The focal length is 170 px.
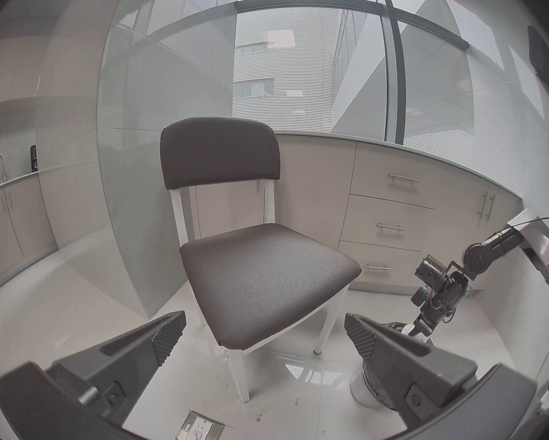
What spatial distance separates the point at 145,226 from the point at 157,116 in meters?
0.460

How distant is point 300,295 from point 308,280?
0.046 meters

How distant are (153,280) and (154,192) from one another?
1.289 feet

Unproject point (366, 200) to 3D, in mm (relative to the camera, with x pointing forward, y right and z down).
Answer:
(705, 406, -88)

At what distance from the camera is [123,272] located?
1.622 feet

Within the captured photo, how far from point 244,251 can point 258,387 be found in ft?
1.575

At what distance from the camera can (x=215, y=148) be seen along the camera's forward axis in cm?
44.7

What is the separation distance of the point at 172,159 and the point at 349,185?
2.165 ft

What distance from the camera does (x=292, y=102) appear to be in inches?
42.62

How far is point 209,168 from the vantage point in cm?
45.1

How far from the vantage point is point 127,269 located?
488 mm

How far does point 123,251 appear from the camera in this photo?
0.471 metres

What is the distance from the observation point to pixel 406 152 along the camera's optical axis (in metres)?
0.599

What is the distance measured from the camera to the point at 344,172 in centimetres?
68.8

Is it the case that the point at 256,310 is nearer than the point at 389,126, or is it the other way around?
the point at 256,310

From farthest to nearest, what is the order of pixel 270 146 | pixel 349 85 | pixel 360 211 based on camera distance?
pixel 349 85 → pixel 360 211 → pixel 270 146

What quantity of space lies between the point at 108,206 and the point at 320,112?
1288mm

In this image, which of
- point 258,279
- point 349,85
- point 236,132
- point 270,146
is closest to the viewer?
point 258,279

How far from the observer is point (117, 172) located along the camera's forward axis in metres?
0.423

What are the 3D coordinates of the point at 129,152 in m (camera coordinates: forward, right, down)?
(0.458, -0.502, -0.247)

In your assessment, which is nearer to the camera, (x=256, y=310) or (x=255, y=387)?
(x=256, y=310)

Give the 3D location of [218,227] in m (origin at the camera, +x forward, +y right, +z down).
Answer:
(0.889, -0.300, 0.040)

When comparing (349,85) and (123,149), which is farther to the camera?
(349,85)
